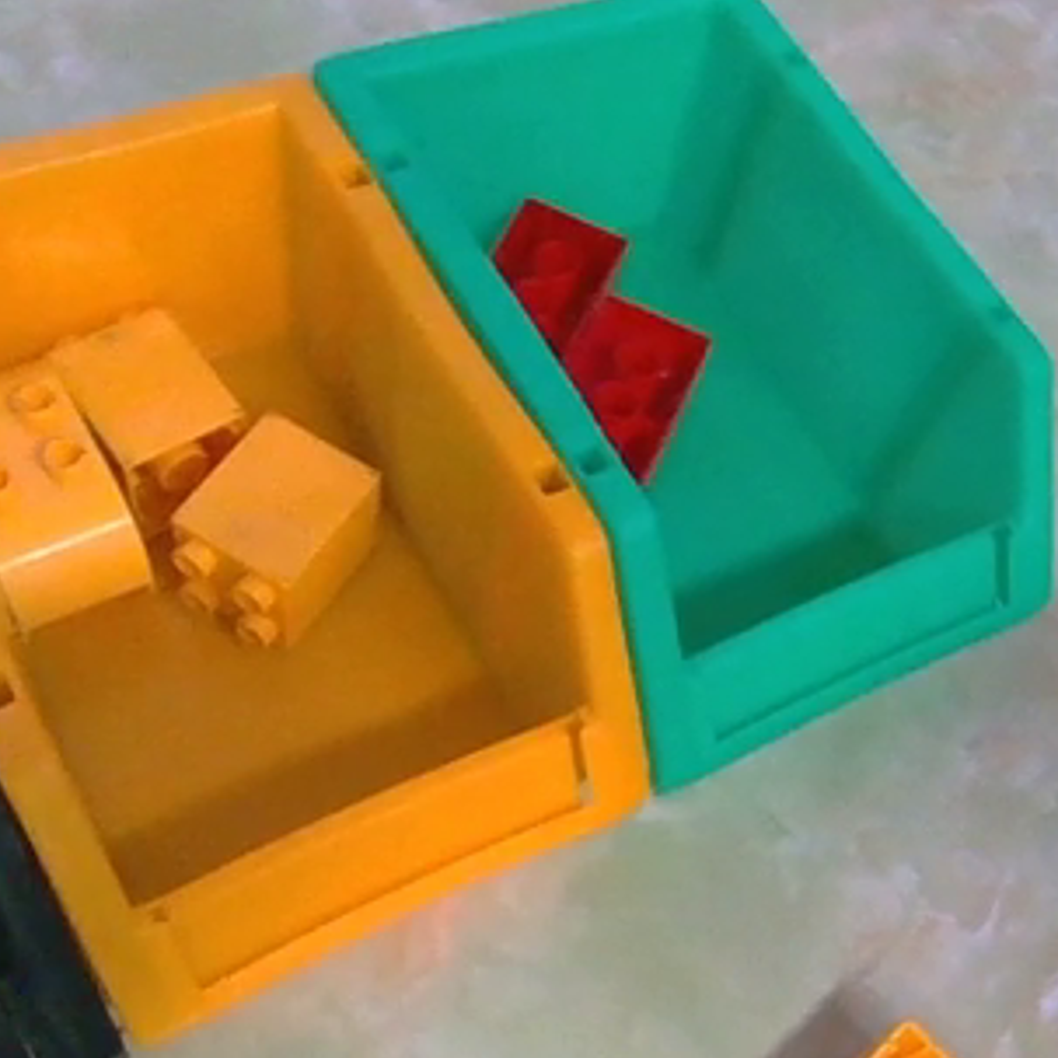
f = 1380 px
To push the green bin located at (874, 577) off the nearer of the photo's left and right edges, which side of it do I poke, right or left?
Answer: left
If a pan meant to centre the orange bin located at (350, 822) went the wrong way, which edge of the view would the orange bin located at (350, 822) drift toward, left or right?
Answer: left
